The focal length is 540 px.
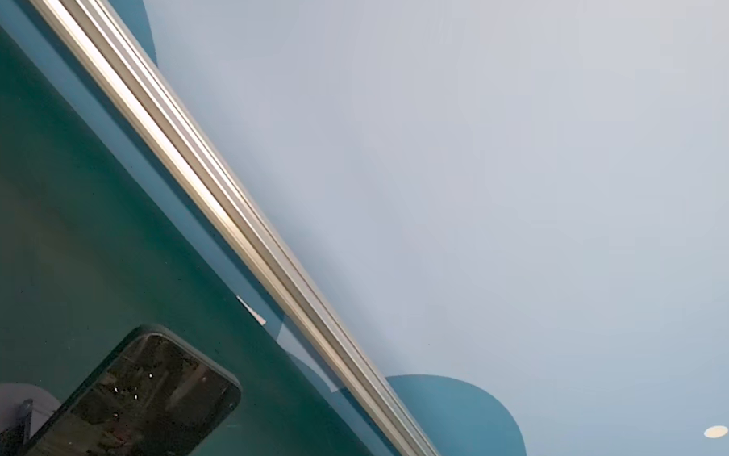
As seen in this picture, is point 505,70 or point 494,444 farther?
point 494,444

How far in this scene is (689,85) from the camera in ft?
1.489

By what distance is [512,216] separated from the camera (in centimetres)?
51.8

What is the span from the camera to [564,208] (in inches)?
20.21

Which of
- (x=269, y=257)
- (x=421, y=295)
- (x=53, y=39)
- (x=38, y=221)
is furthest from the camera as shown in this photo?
(x=421, y=295)

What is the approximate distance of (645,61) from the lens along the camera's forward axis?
1.452 ft

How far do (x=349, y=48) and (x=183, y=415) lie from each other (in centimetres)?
28.2

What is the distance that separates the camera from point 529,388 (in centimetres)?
66.2

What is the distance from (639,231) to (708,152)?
0.247 feet

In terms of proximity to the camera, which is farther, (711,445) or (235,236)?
(711,445)

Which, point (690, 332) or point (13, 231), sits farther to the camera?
point (690, 332)

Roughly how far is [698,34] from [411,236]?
239mm

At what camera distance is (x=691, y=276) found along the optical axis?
1.830ft

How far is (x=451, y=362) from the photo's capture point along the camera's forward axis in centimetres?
63.6

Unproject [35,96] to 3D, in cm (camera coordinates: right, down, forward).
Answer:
(-24.9, -9.0, 40.1)

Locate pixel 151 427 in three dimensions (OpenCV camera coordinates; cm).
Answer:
(-10.5, 9.1, 24.3)

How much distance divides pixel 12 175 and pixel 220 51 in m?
0.171

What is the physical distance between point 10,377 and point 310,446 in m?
0.360

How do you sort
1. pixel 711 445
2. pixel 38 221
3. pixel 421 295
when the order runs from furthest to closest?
pixel 711 445
pixel 421 295
pixel 38 221

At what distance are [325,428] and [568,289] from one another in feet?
0.990

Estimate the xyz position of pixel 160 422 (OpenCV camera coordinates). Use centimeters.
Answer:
(-10.1, 8.9, 24.4)

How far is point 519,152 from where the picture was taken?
48.1cm

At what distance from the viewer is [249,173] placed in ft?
1.590
